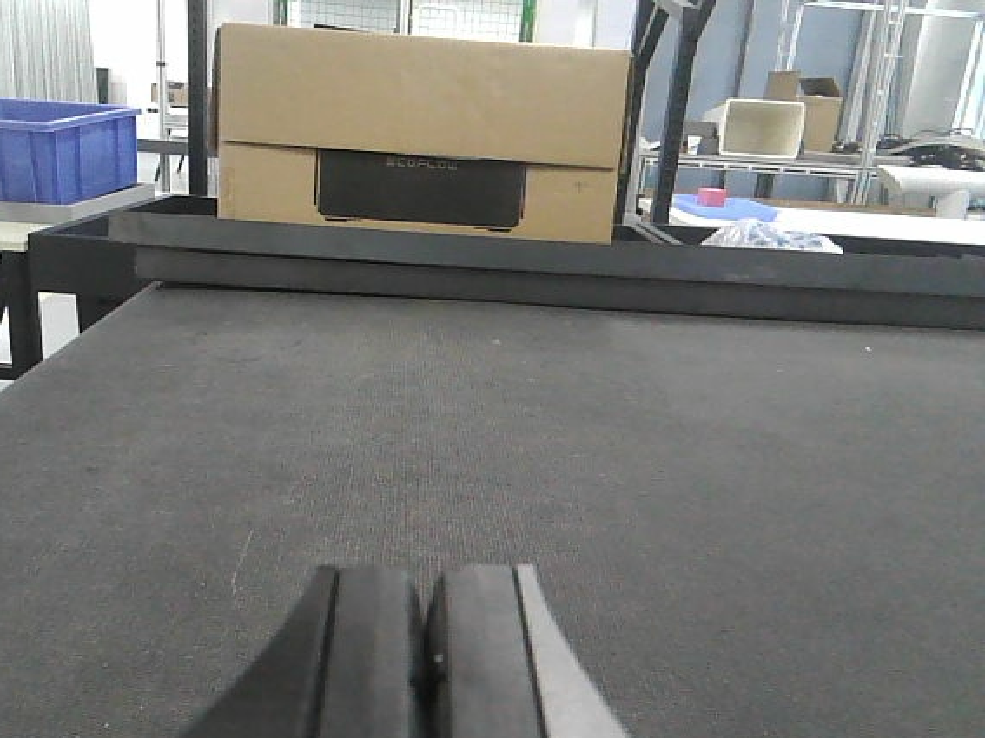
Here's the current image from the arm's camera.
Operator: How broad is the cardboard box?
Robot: Around 20.8 cm, I'd say.
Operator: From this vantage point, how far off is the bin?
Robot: Around 142.8 cm.
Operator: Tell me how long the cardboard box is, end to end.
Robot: Approximately 45.5 cm.
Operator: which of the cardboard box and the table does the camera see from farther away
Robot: That's the cardboard box.
